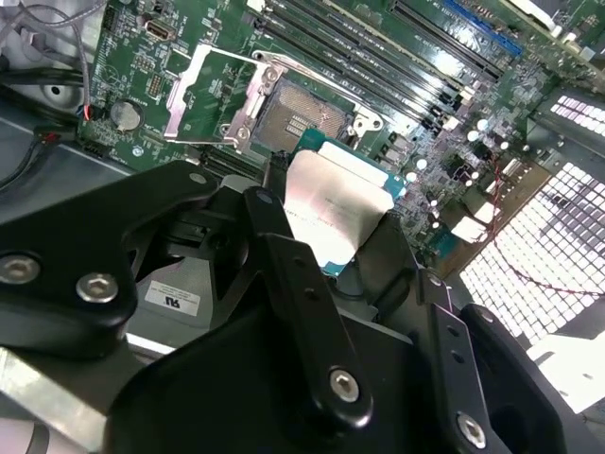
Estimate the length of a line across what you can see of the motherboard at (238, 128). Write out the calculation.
Physical size ≈ 32.8 cm
Edge pixels: (79, 128), (525, 128)
Apparent size = 525 − 79 = 446 px
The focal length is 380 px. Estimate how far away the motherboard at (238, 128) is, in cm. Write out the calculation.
Depth = focal length × physical size ÷ apparent size = 380 × 32.8 ÷ 446 = 27.9 cm
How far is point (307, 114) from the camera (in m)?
0.27
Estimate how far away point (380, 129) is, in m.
0.27
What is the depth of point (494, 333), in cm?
10.8
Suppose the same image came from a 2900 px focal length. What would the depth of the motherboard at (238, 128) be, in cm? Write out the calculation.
Depth = focal length × physical size ÷ apparent size = 2900 × 32.8 ÷ 446 = 213.3 cm
